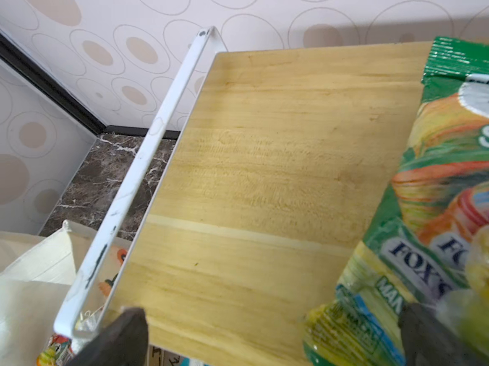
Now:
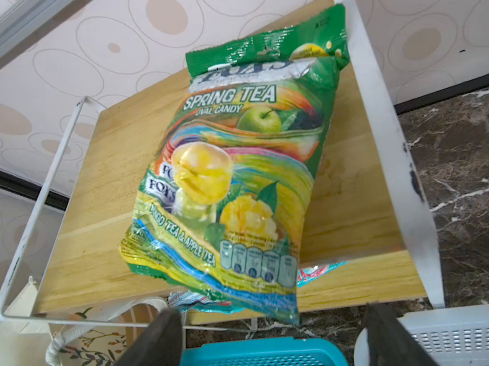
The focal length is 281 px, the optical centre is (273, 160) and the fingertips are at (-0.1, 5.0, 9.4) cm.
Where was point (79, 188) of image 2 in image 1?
[184, 154]
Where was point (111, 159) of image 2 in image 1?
[239, 131]
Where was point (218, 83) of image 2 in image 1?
out of view
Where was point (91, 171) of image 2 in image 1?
[206, 137]
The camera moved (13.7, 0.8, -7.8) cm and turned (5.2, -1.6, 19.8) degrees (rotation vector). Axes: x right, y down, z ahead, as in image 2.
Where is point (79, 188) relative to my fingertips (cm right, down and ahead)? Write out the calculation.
Same point in image 1: (184, 154)
Lens distortion: small
Corrected for the turn = (184, 154) rotated by (-5.2, 1.6, -19.8) degrees = (199, 208)
Shift in x = 199 - 79 = 120 px
Pixels from centre = 199 - 273 = -74 px
Depth = (focal length * move right - pixels from centre * move ahead) / shift = (281 * 13.7 - (-74) * (-7.8)) / 120 = (3849.7 - 577.2) / 120 = 3272.5 / 120 = 27.3 cm
Right of the camera = (x - centre x) * depth / focal length = (79 - 273) * 27.3 / 281 = -18.8 cm
Down from the camera = (y - centre y) * depth / focal length = (188 - 160) * 27.3 / 281 = 2.7 cm
Offset = (right, down, depth) - fingertips = (-18.8, 2.7, 27.3) - (-0.1, 5.0, 9.4) = (-18.7, -2.3, 17.9) cm
Between the fingers? no
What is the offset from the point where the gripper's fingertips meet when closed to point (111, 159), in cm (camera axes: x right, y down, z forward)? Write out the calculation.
Same point in image 1: (239, 131)
Lens distortion: small
Corrected for the turn = (239, 131) rotated by (-5.2, 1.6, -19.8) degrees = (243, 168)
Shift in x = 243 - 111 = 132 px
Pixels from centre = 243 - 273 = -30 px
Depth = (focal length * move right - pixels from centre * move ahead) / shift = (281 * 13.7 - (-30) * (-7.8)) / 132 = (3849.7 - 234) / 132 = 3615.7 / 132 = 27.4 cm
Right of the camera = (x - centre x) * depth / focal length = (111 - 273) * 27.4 / 281 = -15.8 cm
Down from the camera = (y - centre y) * depth / focal length = (159 - 160) * 27.4 / 281 = -0.1 cm
Offset = (right, down, depth) - fingertips = (-15.8, -0.1, 27.4) - (-0.1, 5.0, 9.4) = (-15.7, -5.1, 18.0) cm
Between the fingers? no
